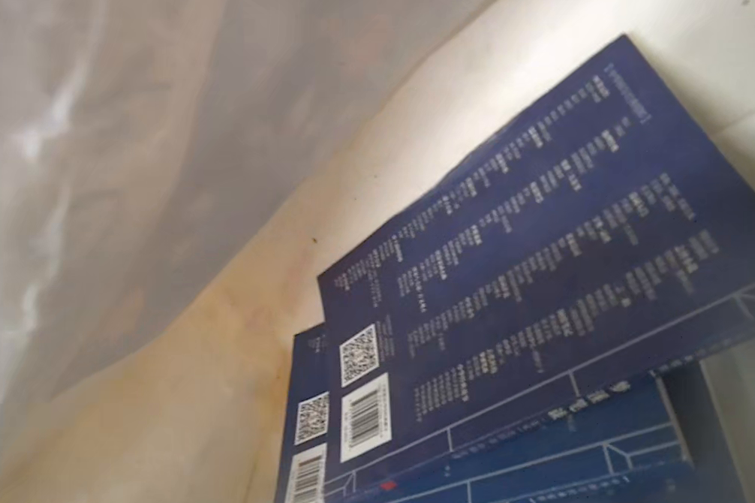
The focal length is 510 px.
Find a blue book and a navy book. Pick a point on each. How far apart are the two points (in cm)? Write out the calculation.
Blue book: at (591, 257), depth ~ 18.3 cm
Navy book: at (591, 451), depth ~ 16.3 cm
Difference across the image ~ 6.1 cm
Depth difference = 18.3 - 16.3 = 2.0 cm
Straight-line distance = sqrt(difference across the image**2 + depth difference**2) = sqrt(6.1**2 + 2.0**2) = 6.4 cm
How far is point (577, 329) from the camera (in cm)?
17.6
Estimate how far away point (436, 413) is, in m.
0.21
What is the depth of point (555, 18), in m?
0.23
